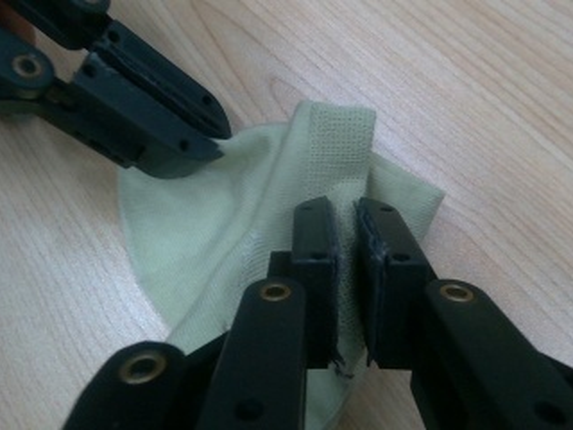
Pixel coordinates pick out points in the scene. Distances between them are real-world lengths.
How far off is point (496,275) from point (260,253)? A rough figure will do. 7 cm.
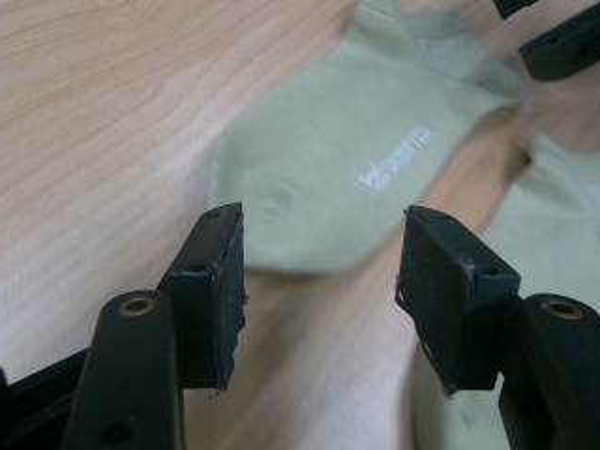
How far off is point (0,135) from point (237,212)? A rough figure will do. 11 cm.
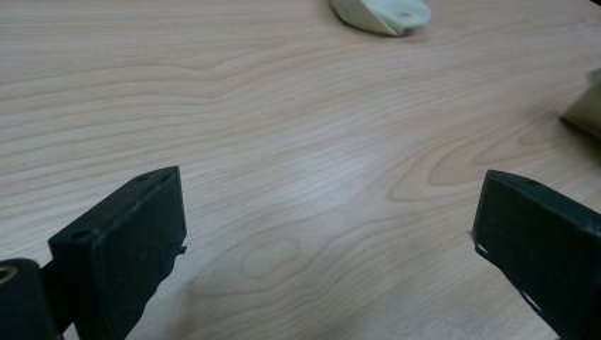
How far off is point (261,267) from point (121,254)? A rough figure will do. 6 cm.
